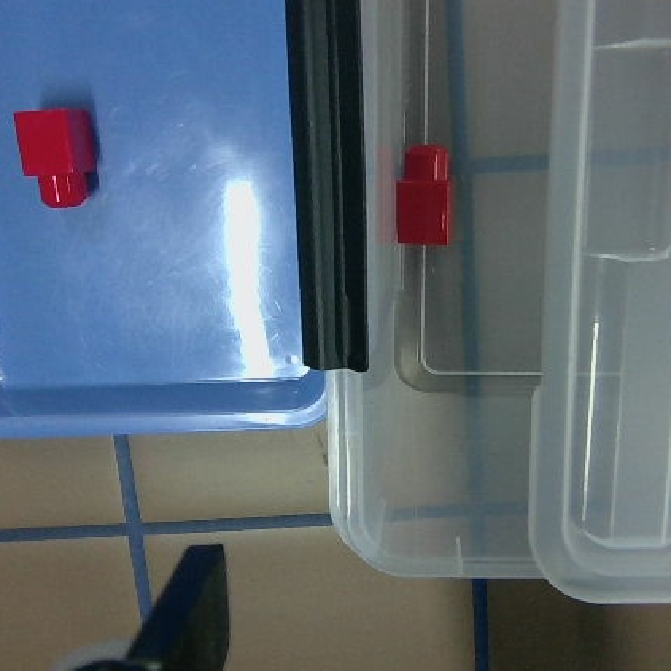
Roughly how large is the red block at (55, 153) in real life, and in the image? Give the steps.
Physical size ~ 5.8 cm
Edge pixels: (51, 109), (62, 207)
Size in the image = sqrt((62 - 51)**2 + (207 - 109)**2) = 99 px
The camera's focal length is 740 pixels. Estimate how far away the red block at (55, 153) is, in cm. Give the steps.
Depth = focal length * physical size / size in the image = 740 * 5.8 / 99 = 43.4 cm
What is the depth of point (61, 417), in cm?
47.4
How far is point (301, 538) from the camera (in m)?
0.522
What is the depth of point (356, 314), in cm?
29.2
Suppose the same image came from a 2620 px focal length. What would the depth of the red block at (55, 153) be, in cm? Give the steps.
Depth = focal length * physical size / size in the image = 2620 * 5.8 / 99 = 153.5 cm
